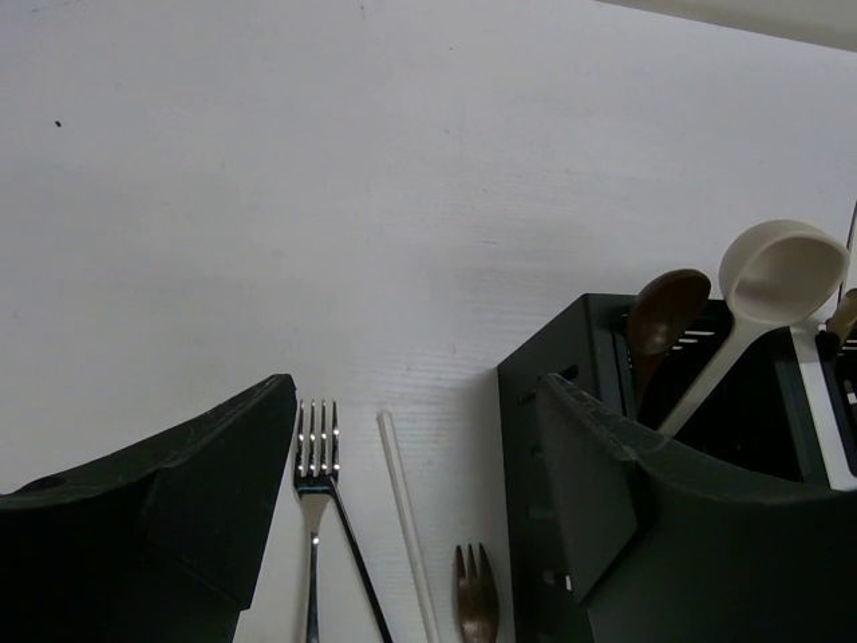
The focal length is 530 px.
[request] If this image is rotated 90 degrees clockwise, would the silver fork located at <316, 462> end up below or above the gripper?
[reply] Above
[request] After a horizontal flip of the picture, which one should I tell a viewer is the leftmost, the silver fork located at <316, 462> or the white spoon located at <777, 275>?
[reply] The white spoon
[request] Would it be false to say the brown spoon located at <664, 307> is to the left of the copper fork located at <470, 604> from the camera's view?
[reply] Yes
[request] Measuring horizontal pixel position from the image's left edge, is the copper fork located at <470, 604> farther from that edge than the white spoon located at <777, 275>?
[reply] No
